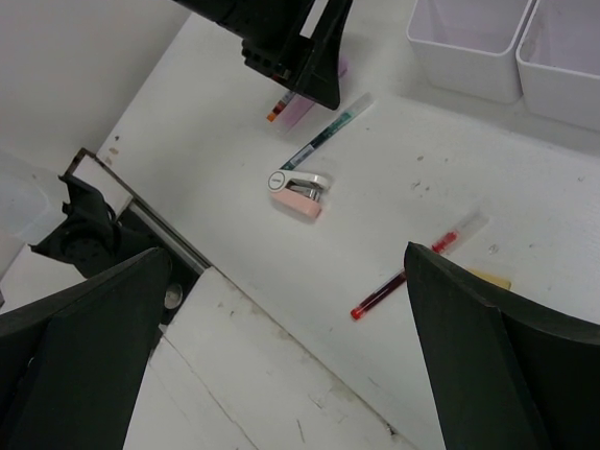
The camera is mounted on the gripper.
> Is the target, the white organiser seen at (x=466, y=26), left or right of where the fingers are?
right
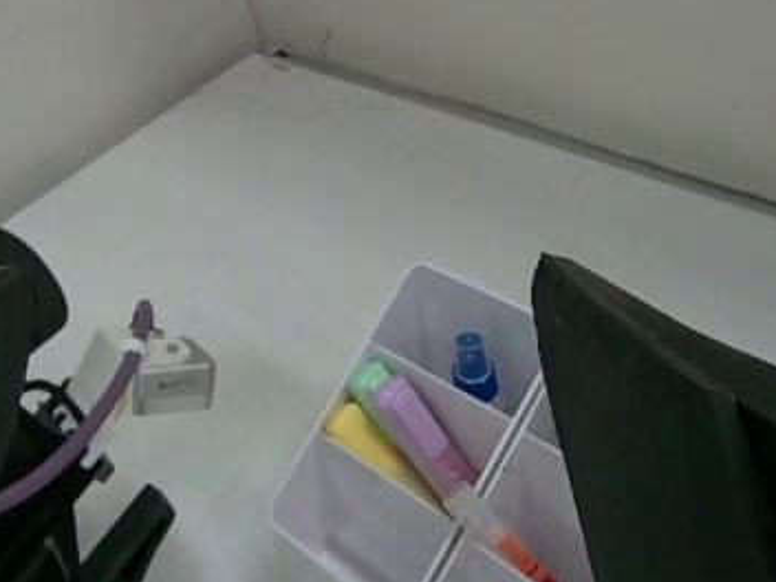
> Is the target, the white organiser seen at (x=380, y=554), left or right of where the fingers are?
right
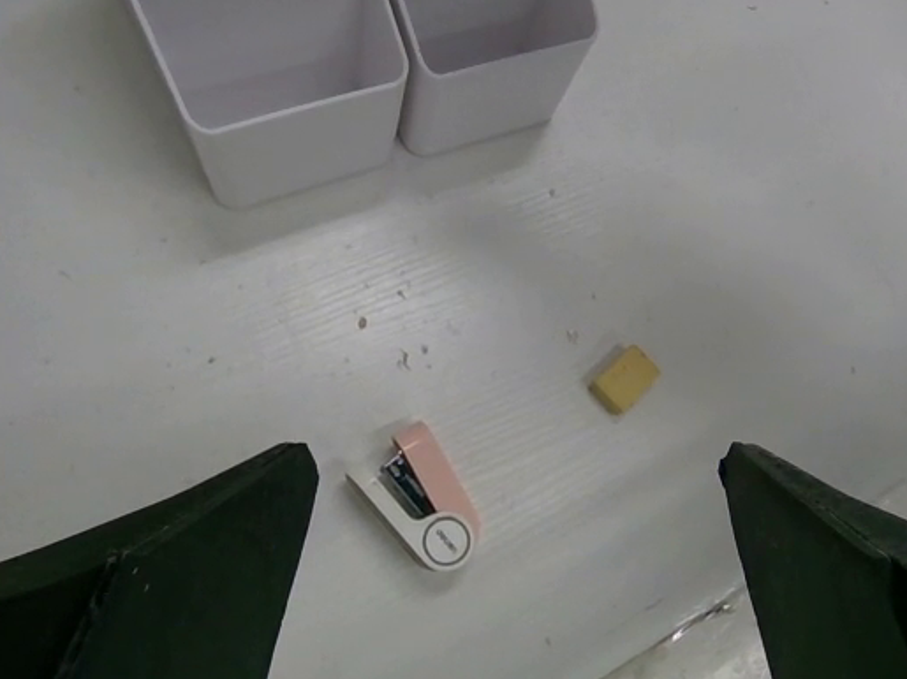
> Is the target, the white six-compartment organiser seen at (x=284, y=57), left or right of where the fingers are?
left
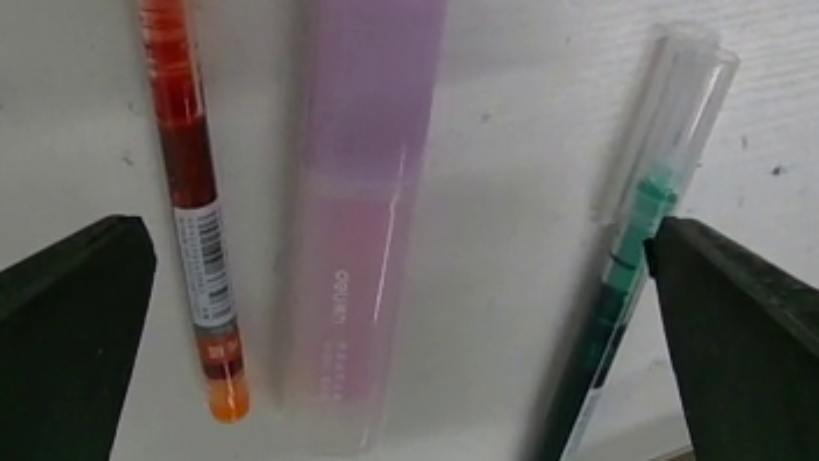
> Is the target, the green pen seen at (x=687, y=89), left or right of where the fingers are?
right
